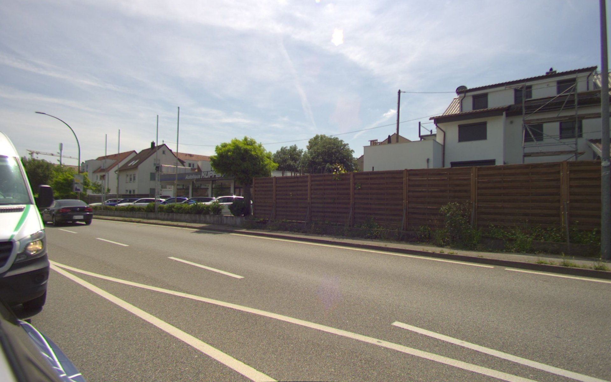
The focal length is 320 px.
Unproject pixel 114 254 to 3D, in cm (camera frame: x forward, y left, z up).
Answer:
(830, 486, -165)

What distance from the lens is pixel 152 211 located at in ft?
70.0

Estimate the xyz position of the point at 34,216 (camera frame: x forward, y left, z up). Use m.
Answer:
(4.07, 3.41, -0.33)

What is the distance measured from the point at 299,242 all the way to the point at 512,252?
567 centimetres

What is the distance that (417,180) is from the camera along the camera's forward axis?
9447 mm

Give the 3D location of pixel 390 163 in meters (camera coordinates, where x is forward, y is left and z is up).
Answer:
(22.14, -6.26, 1.79)

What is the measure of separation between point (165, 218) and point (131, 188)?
4521 centimetres

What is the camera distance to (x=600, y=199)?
6.86 meters

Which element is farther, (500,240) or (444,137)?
(444,137)

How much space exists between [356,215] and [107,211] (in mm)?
24672

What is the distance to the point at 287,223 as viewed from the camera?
12342 millimetres

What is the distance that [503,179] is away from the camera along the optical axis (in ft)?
26.3

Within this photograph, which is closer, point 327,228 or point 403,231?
point 403,231

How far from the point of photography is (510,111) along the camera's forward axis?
832 inches

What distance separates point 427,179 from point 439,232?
157 centimetres

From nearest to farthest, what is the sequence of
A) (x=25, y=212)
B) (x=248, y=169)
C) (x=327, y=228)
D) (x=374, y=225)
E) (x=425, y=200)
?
(x=25, y=212)
(x=425, y=200)
(x=374, y=225)
(x=327, y=228)
(x=248, y=169)

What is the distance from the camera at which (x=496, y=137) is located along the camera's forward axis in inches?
804

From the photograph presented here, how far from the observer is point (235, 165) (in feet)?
50.2

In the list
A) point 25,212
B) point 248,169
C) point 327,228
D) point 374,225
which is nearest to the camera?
point 25,212

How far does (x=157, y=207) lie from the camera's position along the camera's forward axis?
21.2m

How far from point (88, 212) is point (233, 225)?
8334 millimetres

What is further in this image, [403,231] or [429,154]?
[429,154]

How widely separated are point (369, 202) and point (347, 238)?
1.42m
